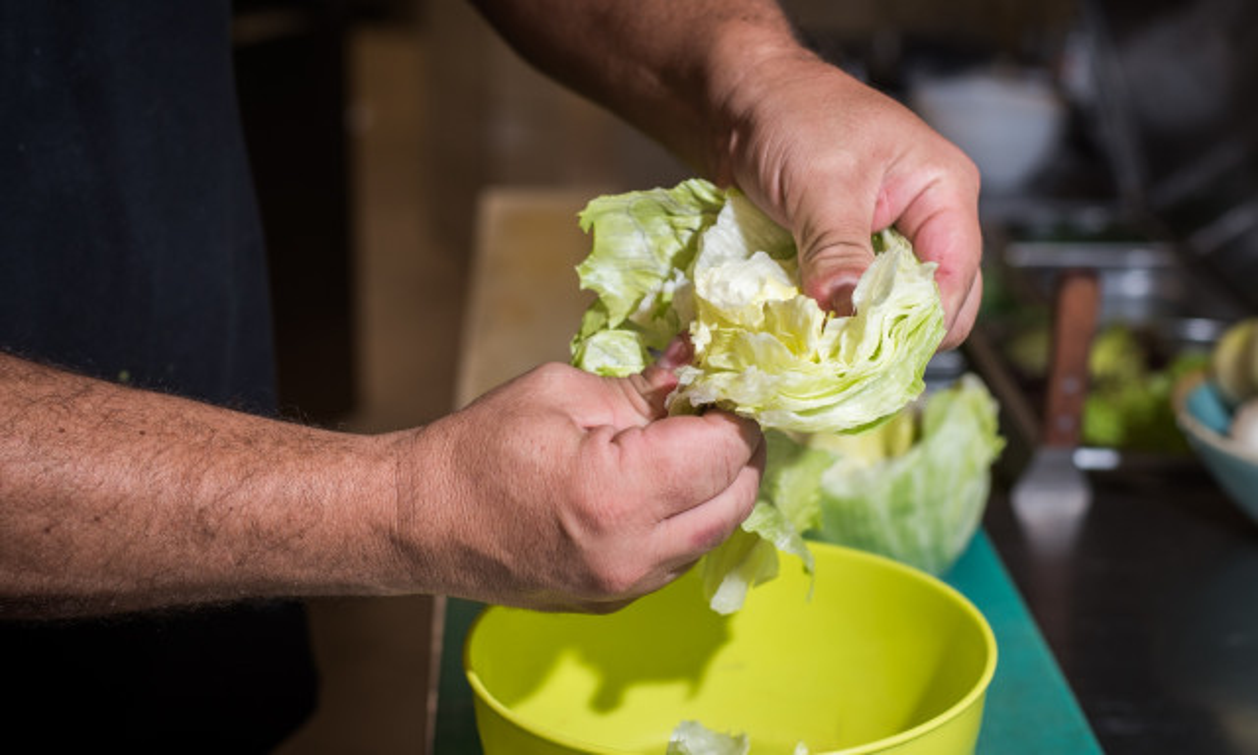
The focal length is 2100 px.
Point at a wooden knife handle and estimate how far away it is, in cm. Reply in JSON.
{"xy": [1070, 354], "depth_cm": 136.7}
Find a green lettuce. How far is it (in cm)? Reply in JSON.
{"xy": [753, 341], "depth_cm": 96.3}
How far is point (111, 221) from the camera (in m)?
1.209
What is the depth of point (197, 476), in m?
0.940
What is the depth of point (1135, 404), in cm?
154.7
